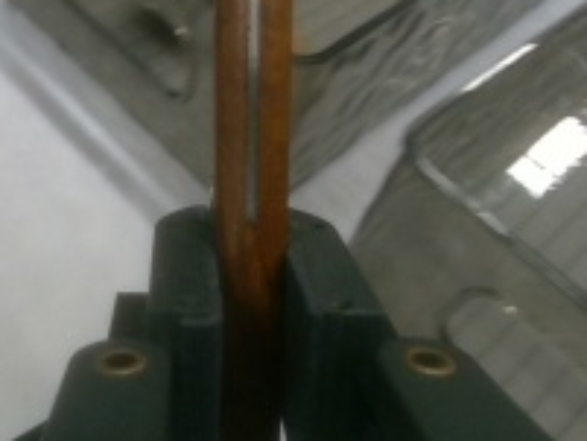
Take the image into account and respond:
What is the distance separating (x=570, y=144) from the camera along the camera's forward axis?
27.9 centimetres

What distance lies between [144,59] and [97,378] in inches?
6.38

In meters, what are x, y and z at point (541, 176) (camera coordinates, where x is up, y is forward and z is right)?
(0.017, 0.265, 0.094)

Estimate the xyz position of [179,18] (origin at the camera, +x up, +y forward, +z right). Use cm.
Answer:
(5.7, 17.5, -3.2)

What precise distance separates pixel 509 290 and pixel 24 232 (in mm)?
143

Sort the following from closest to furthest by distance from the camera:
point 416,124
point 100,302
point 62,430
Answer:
1. point 62,430
2. point 416,124
3. point 100,302

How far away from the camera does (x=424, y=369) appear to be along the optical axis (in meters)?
0.069

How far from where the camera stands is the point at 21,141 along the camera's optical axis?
0.215m

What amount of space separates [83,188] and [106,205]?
11mm

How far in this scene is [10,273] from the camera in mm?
189

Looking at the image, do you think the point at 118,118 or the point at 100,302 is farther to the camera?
the point at 118,118

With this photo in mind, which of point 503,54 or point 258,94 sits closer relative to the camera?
point 258,94

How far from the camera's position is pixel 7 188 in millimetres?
204

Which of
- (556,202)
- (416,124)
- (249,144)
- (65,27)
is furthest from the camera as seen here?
(556,202)

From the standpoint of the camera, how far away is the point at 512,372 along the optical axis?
169 millimetres

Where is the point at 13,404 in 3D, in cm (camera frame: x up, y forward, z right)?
(-5.2, 16.9, -7.9)

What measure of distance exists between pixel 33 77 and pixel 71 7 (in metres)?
0.035

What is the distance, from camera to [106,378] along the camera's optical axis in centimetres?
6.2

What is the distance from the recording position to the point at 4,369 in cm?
17.3

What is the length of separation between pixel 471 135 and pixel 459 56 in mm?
81

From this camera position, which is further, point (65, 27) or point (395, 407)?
point (65, 27)

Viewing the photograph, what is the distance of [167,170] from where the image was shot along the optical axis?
22.4cm

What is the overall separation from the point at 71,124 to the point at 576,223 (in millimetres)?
191
